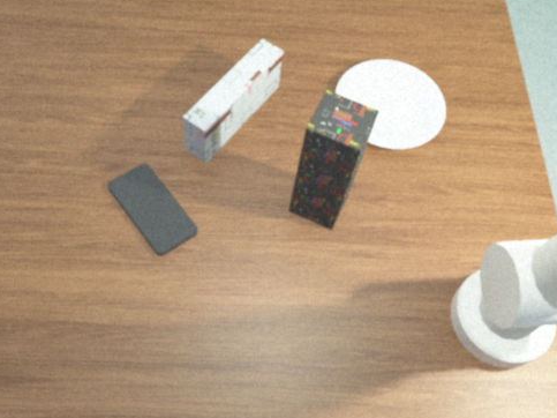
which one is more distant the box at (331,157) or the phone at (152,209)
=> The phone.
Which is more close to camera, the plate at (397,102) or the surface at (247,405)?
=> The surface at (247,405).
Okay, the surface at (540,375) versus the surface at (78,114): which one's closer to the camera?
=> The surface at (540,375).
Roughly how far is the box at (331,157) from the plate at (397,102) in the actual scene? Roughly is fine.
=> About 31 cm.
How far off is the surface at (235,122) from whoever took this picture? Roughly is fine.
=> About 95 cm.
